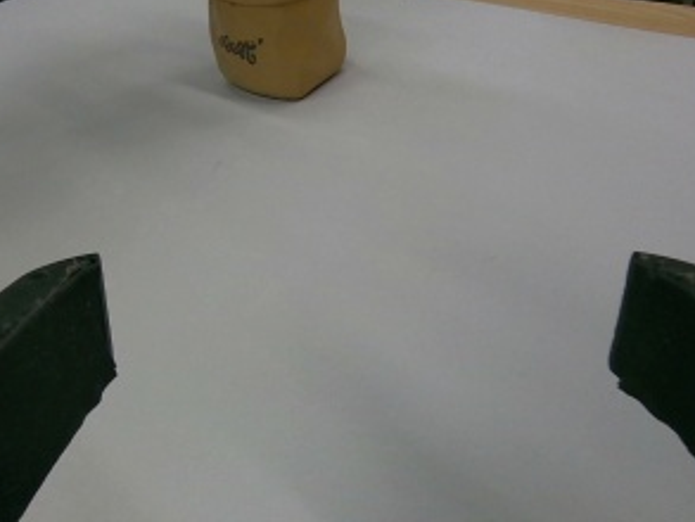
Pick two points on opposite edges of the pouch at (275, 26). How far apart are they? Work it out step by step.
True span ~ 7.7 cm
Edges: (209, 26), (340, 26)
Span in the image = 340 - 209 = 131 px
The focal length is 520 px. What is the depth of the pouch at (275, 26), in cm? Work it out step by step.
Depth = focal length * true span / span in the image = 520 * 7.7 / 131 = 30.6 cm
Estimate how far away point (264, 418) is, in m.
0.168
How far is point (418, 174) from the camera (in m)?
0.246
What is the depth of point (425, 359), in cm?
17.4
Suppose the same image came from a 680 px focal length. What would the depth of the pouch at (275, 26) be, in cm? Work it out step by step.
Depth = focal length * true span / span in the image = 680 * 7.7 / 131 = 40.0 cm
